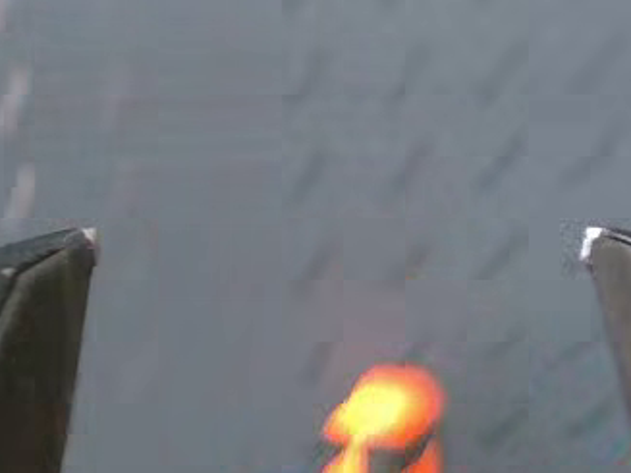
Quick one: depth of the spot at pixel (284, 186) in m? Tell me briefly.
0.19 m from the camera.
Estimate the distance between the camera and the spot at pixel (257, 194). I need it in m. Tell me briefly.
0.19 m or so.
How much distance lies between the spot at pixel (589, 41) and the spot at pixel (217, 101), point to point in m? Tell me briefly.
Around 0.09 m.
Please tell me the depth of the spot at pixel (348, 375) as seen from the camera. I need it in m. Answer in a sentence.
That's 0.20 m.
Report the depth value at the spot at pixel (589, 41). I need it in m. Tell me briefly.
0.19 m from the camera.
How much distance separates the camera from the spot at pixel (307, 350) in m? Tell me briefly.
Maybe 0.20 m.
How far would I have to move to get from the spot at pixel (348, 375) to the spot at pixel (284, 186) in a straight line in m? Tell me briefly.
Around 0.05 m, point to point.
